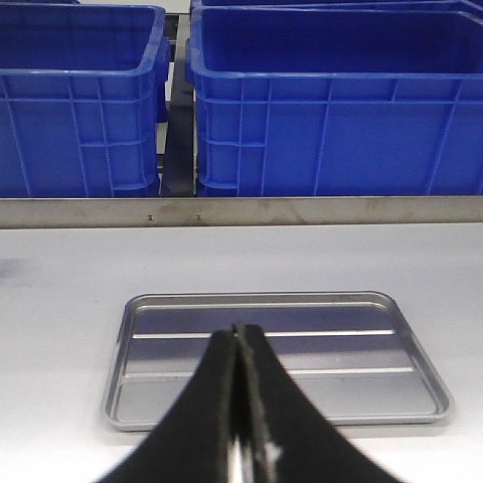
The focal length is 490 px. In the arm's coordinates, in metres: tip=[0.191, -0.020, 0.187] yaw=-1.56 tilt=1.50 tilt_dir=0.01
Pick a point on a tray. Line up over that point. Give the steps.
Tray: pixel (152, 393)
Spot straight below the gripper: below the image
Error right in the image ≈ -0.061 m
Error up in the image ≈ 0.176 m
Image right, in the arm's axes = (cos(yaw), sin(yaw)) = (cos(-1.56), sin(-1.56)) = (0.011, -1.000)
Image up, in the arm's axes = (-sin(yaw), cos(yaw)) = (1.000, 0.011)
Move = error right * image right + error up * image up = -0.061 * (0.011, -1.000) + 0.176 * (1.000, 0.011) = (0.175, 0.063) m
Goal = tip + move = (0.191, -0.020) + (0.175, 0.063) = (0.366, 0.043) m
Length of the move = sqrt(0.175^2 + 0.063^2) = 0.186 m
Lined up to begin with (within 0.02 m)? 0.186 >= 0.02, so no
